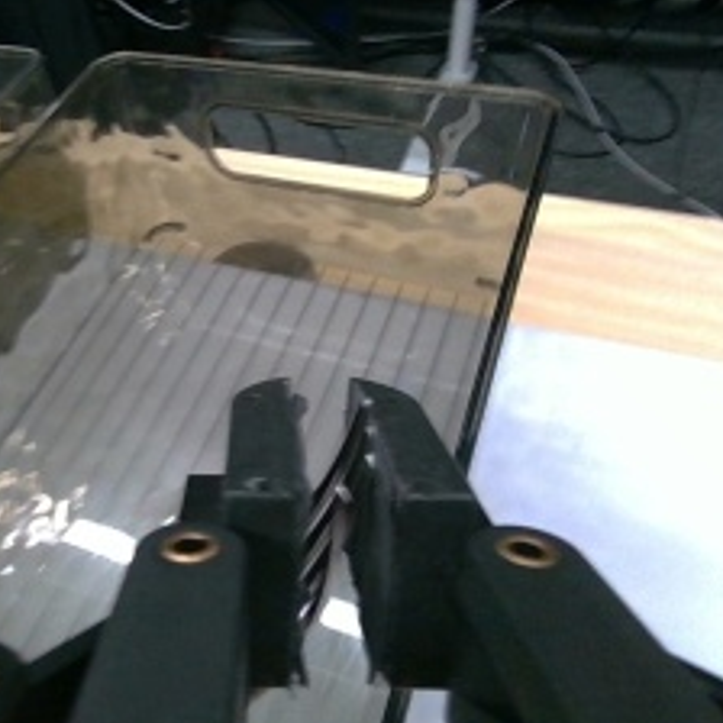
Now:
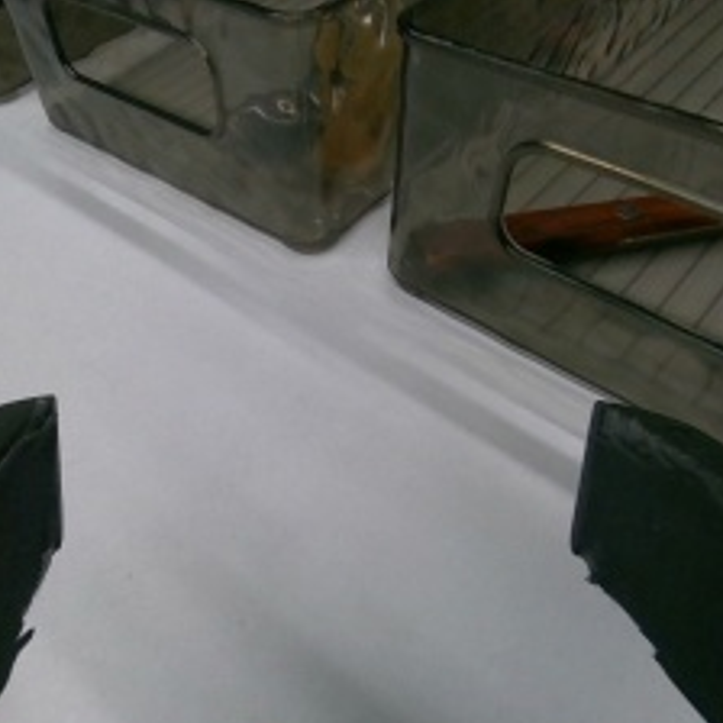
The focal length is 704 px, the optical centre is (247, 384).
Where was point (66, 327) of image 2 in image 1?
out of view
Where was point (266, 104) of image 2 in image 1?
out of view
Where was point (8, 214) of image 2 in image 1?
out of view
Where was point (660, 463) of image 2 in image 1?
on the gripper
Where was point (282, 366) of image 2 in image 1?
out of view
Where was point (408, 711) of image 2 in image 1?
out of view
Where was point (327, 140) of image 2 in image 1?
out of view
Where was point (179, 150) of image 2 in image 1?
out of view
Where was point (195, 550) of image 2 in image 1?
out of view
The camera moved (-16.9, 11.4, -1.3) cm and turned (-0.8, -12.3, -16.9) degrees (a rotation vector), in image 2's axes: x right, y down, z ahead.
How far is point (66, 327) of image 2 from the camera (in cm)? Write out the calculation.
Match in image 1: out of view, so can't triangulate
Estimated depth ≈ 22.1 cm
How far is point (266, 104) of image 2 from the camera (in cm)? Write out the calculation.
Match in image 1: out of view, so can't triangulate
Estimated depth ≈ 19.4 cm
